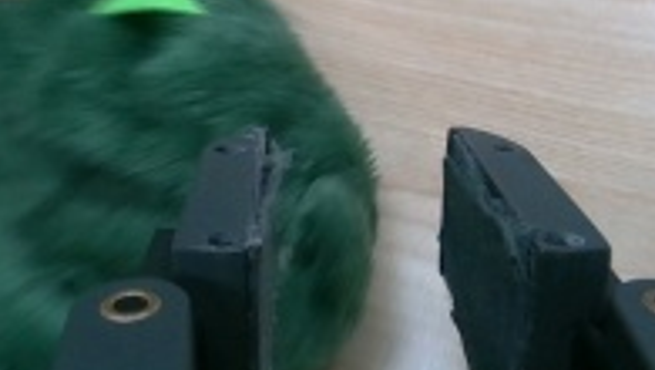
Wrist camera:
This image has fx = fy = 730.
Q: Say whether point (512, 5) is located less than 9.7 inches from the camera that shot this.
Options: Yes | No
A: Yes
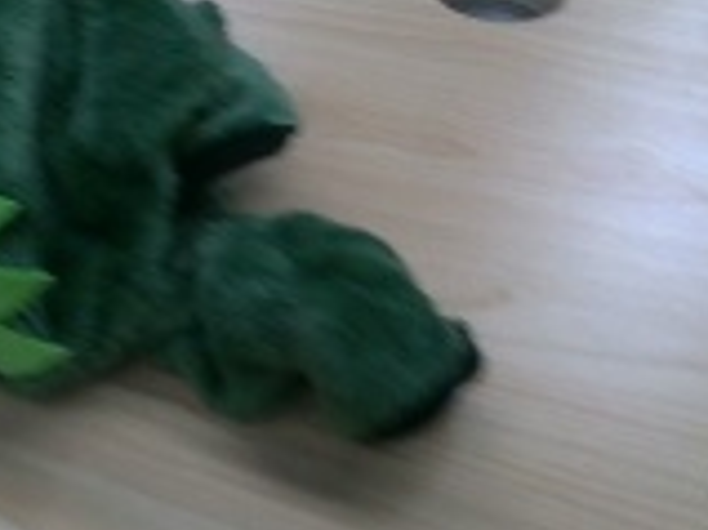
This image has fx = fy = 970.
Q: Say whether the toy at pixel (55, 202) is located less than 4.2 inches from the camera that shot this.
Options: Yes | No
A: No
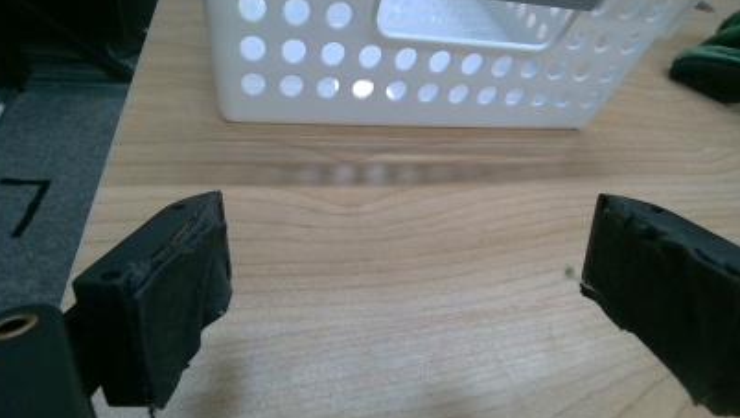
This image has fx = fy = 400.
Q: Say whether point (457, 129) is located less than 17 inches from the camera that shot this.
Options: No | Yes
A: Yes
